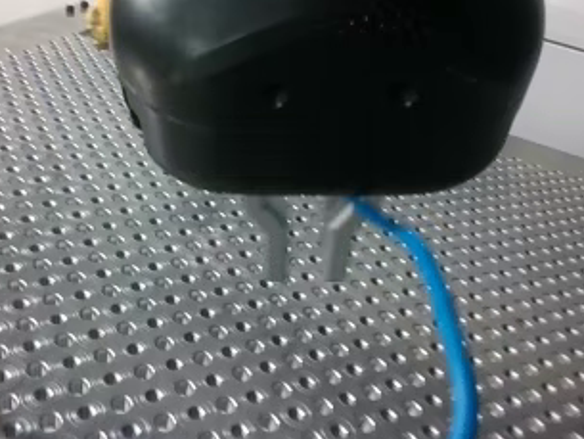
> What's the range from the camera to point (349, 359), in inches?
Its depth is about 11.7 inches.
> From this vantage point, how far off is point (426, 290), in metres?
Approximately 0.367 metres.
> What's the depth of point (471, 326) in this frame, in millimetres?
Maybe 347 millimetres.
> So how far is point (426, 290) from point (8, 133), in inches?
I'd say 12.0 inches.
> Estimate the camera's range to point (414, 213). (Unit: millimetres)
447 millimetres or so.
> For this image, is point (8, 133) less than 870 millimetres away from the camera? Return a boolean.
true
